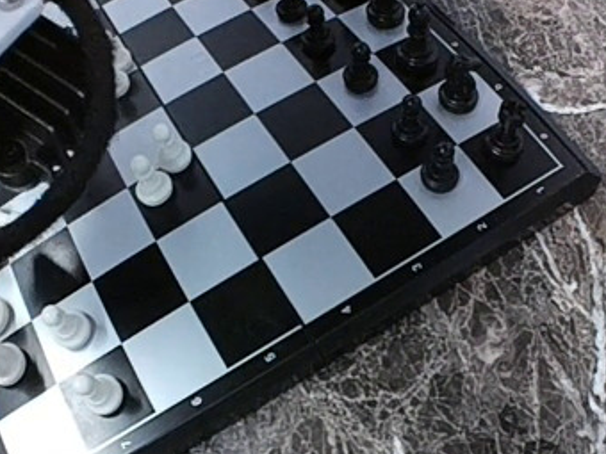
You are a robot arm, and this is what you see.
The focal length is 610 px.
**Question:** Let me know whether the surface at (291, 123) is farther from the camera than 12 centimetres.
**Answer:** yes

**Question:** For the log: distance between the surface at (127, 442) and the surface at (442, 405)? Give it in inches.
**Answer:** roughly 4.7 inches

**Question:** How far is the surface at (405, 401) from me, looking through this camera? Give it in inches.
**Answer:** roughly 8.8 inches

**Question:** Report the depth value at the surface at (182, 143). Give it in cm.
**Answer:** roughly 25.7 centimetres

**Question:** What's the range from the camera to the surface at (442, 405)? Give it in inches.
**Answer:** roughly 8.7 inches

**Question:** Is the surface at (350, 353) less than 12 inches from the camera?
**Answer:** yes

